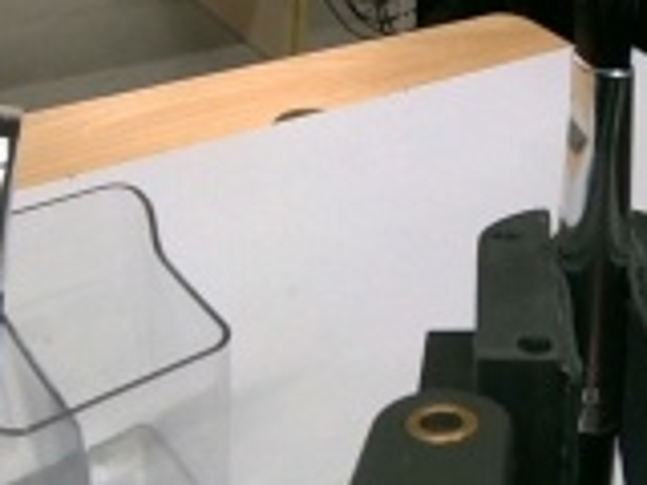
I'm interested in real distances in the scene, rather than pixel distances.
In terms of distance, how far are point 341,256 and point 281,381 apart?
0.080 meters

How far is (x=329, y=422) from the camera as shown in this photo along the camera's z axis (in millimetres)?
329

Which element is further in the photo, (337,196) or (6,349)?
(337,196)

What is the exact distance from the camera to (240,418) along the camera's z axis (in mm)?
330

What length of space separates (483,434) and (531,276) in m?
0.026

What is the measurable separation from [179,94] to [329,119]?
4.03 inches

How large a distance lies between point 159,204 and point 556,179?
0.205 metres

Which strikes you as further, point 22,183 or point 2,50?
point 2,50

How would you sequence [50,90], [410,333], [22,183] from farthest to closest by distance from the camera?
[50,90] → [22,183] → [410,333]

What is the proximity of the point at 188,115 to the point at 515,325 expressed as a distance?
46.7 centimetres

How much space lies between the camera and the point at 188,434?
9.83 inches

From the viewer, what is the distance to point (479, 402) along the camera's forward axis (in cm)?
7.2

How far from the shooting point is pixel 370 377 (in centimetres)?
34.8

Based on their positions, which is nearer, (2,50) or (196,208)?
(196,208)

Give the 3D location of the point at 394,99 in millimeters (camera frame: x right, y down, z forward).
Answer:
(44, -86, 526)

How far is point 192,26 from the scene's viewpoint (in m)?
1.964

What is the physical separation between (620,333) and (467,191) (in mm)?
368

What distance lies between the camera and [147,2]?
203.6 centimetres

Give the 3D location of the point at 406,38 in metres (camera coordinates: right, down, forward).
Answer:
(0.063, -0.149, 0.641)

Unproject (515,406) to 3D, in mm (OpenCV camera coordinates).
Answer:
(17, 15, 77)

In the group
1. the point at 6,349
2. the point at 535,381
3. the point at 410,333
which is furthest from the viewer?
the point at 410,333

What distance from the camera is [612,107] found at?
0.277 ft

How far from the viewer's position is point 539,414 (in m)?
0.077
